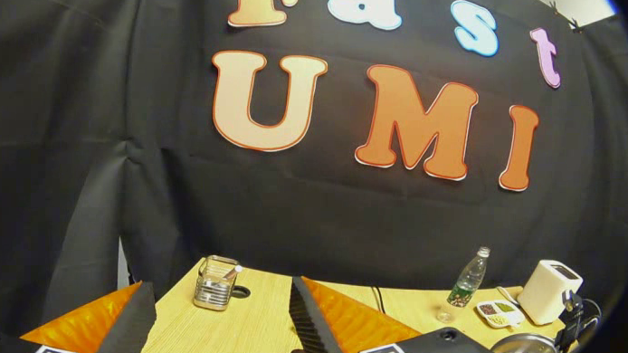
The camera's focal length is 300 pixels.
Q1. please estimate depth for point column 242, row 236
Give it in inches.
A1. About 34.6 in.

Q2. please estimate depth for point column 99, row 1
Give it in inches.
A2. About 19.2 in.

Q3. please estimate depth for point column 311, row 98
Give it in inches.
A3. About 30.8 in.

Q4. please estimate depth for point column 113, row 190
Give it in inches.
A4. About 27.2 in.

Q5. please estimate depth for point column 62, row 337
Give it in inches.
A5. About 2.3 in.

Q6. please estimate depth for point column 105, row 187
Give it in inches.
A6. About 26.2 in.

